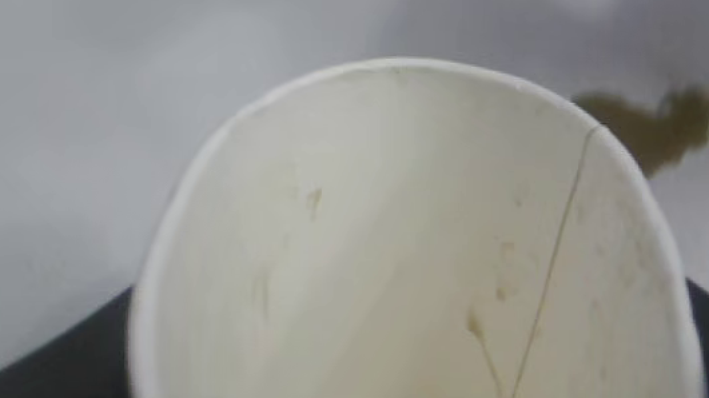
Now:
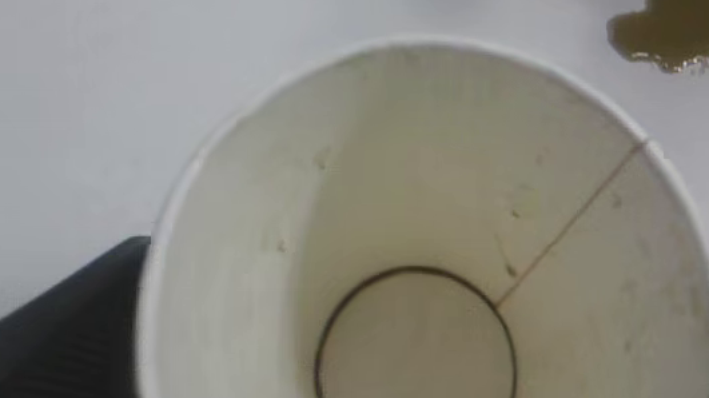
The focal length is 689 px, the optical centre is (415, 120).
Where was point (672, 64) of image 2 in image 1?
hidden
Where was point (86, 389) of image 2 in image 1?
on the gripper
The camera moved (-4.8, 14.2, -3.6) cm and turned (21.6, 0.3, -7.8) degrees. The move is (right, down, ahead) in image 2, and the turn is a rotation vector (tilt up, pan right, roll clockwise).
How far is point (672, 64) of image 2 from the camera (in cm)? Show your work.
Same point in image 1: hidden, so can't triangulate
Depth ≈ 23.7 cm
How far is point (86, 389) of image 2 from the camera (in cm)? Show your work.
Same point in image 1: it moves with the camera, so can't triangulate
Depth ≈ 9.4 cm
